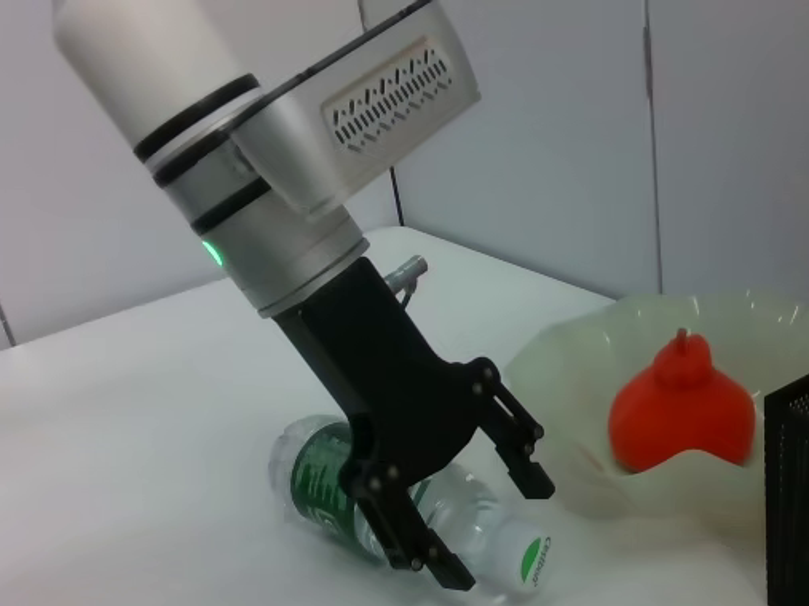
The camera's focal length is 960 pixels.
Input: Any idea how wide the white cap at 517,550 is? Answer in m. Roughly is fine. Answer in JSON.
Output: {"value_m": 0.03}
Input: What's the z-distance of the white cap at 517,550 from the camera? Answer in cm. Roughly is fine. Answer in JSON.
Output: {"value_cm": 44}
